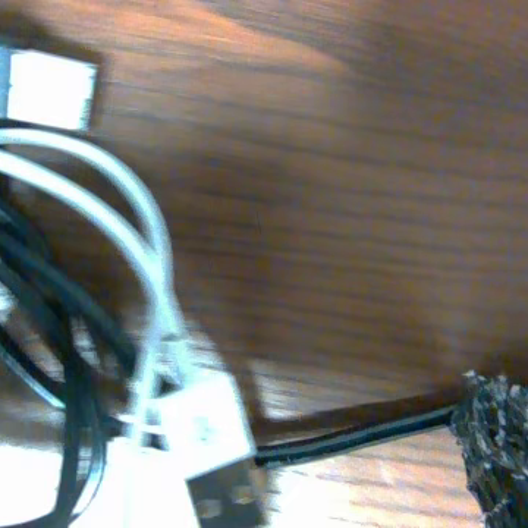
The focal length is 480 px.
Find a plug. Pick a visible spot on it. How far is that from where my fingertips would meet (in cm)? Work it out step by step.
Where the fingertips would meet: pixel (203, 436), depth ~ 9.5 cm
Plug: pixel (203, 418), depth ~ 9.7 cm
Ahead = object depth - fingertip depth = 9.7 - 9.5 = 0.2 cm
Right of the fingertips ~ 0.0 cm
Down from the fingertips ~ -0.3 cm
Straight-line distance = sqrt(ahead**2 + right**2 + down**2) = sqrt(0.2**2 + 0.0**2 + (-0.3)**2) = 0.4 cm
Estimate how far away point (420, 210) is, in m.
0.09
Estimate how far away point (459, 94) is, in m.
0.09
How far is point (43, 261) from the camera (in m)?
0.09
